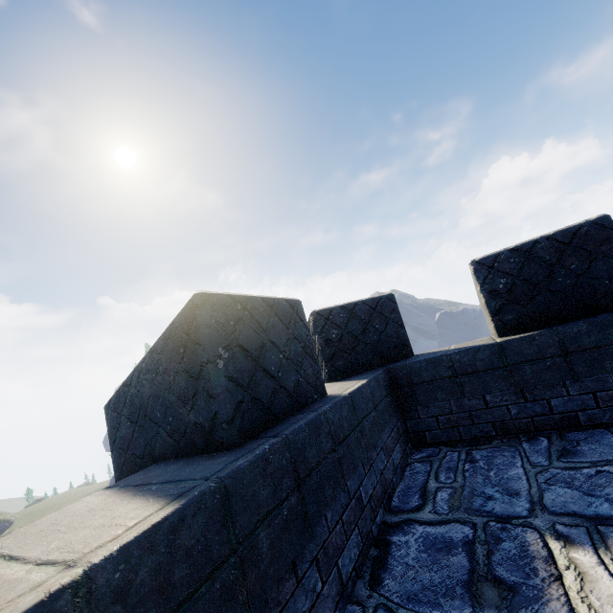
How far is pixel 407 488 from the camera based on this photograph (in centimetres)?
288

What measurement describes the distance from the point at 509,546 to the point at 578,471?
1055mm

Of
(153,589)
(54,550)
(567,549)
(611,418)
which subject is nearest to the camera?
(153,589)

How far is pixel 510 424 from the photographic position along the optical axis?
3301mm

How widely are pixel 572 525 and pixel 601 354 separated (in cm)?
185

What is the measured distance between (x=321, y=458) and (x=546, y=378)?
104 inches

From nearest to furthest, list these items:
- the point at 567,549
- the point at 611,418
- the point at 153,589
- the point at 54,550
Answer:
the point at 153,589
the point at 54,550
the point at 567,549
the point at 611,418

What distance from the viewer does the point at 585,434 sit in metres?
2.94

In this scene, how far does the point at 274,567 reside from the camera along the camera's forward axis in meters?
1.39

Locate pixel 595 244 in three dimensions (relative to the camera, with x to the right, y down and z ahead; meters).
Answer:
(3.02, -0.65, 3.20)

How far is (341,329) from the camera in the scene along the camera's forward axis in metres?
4.21

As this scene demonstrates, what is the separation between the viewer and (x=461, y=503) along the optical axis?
7.91 ft

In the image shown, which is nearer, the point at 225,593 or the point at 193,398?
the point at 225,593

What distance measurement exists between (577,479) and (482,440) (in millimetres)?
1132

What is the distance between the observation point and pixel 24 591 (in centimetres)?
81

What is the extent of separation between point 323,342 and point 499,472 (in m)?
2.26

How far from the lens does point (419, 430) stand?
3730mm

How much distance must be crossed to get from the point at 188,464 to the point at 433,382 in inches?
115

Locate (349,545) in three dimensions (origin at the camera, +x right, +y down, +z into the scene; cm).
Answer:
(27, 153, 196)

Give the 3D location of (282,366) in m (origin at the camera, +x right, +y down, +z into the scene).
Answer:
(-0.19, 0.48, 2.43)

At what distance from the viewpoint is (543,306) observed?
3398 mm

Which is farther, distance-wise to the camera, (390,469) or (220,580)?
(390,469)
